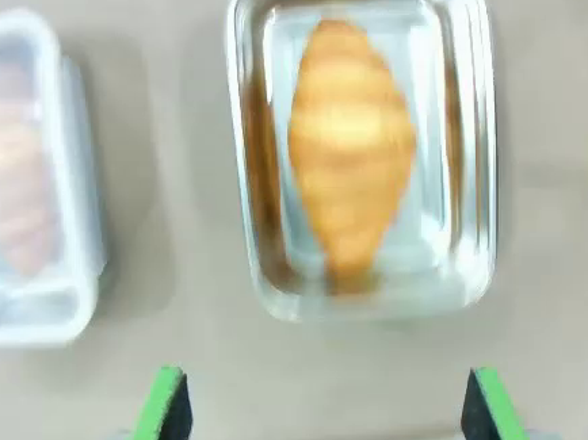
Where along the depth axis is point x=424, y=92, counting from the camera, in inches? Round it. 11 inches
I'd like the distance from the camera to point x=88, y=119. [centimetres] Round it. 29 centimetres
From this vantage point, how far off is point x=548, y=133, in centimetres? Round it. 28 centimetres
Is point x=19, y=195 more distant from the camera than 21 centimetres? Yes
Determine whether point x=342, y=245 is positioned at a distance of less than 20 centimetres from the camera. No
